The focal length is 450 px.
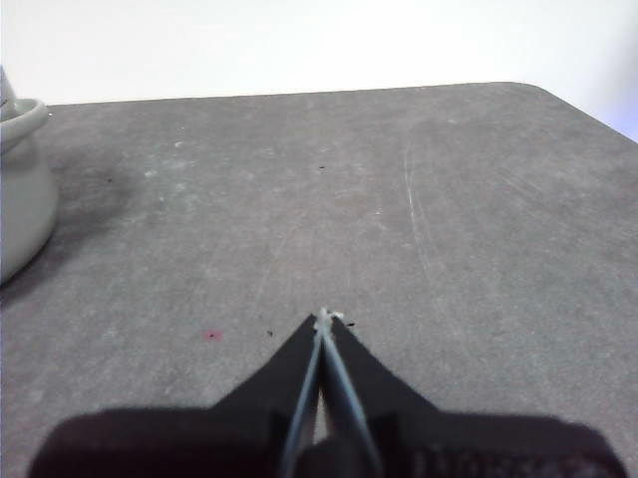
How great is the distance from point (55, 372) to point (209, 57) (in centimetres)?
53.3

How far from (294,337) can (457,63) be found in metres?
0.691

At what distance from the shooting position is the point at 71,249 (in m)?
0.369

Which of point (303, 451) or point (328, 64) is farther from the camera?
point (328, 64)

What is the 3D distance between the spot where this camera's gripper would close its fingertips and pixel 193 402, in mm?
156

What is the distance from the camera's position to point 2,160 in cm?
29.6

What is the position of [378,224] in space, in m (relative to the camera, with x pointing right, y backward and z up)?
(0.045, -0.392, 0.011)

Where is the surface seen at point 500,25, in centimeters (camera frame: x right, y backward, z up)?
(25.9, -67.2, 31.6)

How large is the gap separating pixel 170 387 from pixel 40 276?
0.163 m

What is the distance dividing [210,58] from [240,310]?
49.4 centimetres

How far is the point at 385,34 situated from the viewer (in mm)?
667

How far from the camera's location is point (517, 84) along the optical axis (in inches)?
29.29

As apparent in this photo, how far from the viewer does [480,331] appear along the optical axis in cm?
28.5

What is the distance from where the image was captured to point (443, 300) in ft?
1.017

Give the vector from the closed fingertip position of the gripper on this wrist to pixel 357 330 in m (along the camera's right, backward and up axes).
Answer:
(0.019, -0.165, -0.030)

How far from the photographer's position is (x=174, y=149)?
1.768ft

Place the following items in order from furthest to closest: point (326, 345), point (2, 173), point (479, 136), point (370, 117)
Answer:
point (370, 117) > point (479, 136) > point (2, 173) > point (326, 345)

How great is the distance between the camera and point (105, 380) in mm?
260

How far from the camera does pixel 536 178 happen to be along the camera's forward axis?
0.455 m

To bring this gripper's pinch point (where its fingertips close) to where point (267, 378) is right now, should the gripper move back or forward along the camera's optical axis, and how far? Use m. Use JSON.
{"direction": "back", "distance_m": 0.034}

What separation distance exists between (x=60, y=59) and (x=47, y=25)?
4.6 centimetres

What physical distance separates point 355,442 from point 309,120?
0.573 meters

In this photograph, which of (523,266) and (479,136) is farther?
(479,136)

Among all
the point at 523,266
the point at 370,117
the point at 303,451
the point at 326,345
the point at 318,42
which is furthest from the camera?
the point at 318,42

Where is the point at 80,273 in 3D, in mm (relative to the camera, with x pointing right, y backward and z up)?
(-187, -343, -27)

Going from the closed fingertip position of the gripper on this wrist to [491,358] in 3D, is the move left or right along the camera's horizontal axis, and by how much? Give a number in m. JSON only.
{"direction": "right", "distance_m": 0.096}

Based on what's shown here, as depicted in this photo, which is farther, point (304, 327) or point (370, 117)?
point (370, 117)
